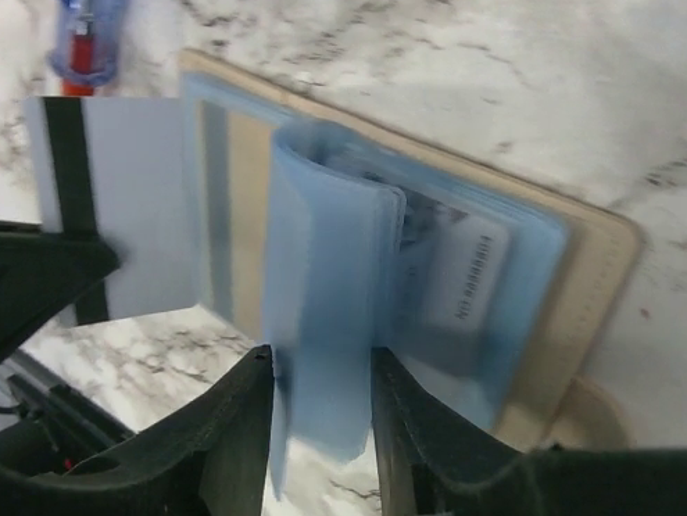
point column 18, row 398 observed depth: 50.4 centimetres
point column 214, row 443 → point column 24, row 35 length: 27.3 centimetres
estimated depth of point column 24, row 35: 27.3 centimetres
